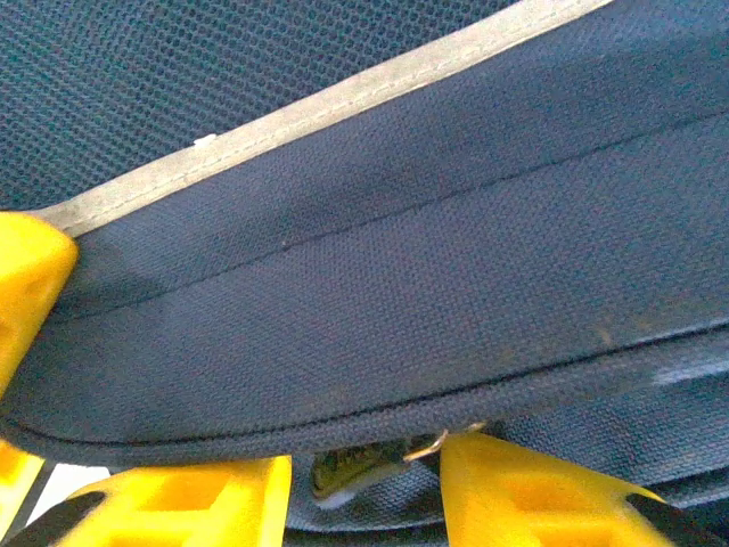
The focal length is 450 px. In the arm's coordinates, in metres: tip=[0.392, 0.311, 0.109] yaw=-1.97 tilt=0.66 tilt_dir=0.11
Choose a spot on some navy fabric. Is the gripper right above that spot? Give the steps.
Navy fabric: at (112, 86)
Spot straight below the gripper: (367, 450)
Gap right in the picture: about -0.054 m
Gap up in the picture: about 0.080 m
Picture right, in the arm's axes = (cos(yaw), sin(yaw)) = (cos(-1.97), sin(-1.97)) = (-0.389, -0.921)
Picture up, in the arm's axes = (-sin(yaw), cos(yaw)) = (0.921, -0.389)
Move = gap right * picture right + gap up * picture up = -0.054 * (-0.389, -0.921) + 0.080 * (0.921, -0.389) = (0.095, 0.019) m
Target = tip + move = (0.392, 0.311) + (0.095, 0.019) = (0.487, 0.330) m
Length of the move = sqrt(0.095^2 + 0.019^2) = 0.097 m
Lined up (within 0.02 m)? 0.097 >= 0.02, so no
